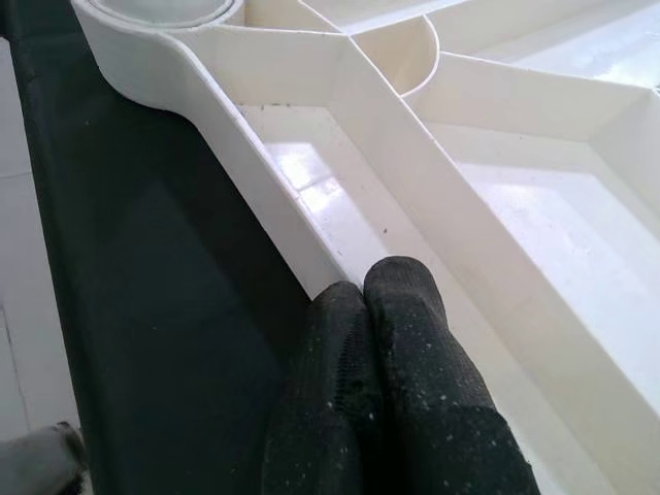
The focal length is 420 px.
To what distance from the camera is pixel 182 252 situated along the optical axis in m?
0.129

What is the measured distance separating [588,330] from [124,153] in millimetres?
158

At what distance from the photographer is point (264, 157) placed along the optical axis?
10.2 cm

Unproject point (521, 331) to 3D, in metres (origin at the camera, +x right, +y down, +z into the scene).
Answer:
(0.062, 0.029, 0.136)

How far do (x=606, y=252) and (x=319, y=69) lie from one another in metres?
0.151

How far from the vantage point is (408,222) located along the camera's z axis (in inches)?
6.25

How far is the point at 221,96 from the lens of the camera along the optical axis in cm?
11.3

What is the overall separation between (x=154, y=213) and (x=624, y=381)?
5.81 inches

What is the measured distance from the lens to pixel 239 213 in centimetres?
14.6

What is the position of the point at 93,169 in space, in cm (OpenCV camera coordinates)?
(-8.0, -2.4, 13.9)

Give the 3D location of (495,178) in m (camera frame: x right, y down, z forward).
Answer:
(0.076, -0.029, 0.194)

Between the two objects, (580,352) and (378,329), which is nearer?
(378,329)

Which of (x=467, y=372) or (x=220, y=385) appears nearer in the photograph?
(x=467, y=372)

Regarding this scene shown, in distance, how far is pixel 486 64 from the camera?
0.172m

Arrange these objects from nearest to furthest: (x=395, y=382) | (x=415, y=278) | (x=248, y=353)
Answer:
(x=395, y=382)
(x=415, y=278)
(x=248, y=353)

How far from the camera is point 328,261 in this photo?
0.097 m

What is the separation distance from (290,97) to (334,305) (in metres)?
0.113

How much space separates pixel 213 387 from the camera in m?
0.111

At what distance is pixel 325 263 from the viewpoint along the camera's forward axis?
9.8 centimetres

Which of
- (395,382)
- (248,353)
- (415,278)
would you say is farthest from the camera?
(248,353)

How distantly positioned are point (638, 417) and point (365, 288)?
0.091 meters

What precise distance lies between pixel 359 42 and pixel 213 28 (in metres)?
0.058

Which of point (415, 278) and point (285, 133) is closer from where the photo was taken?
point (415, 278)
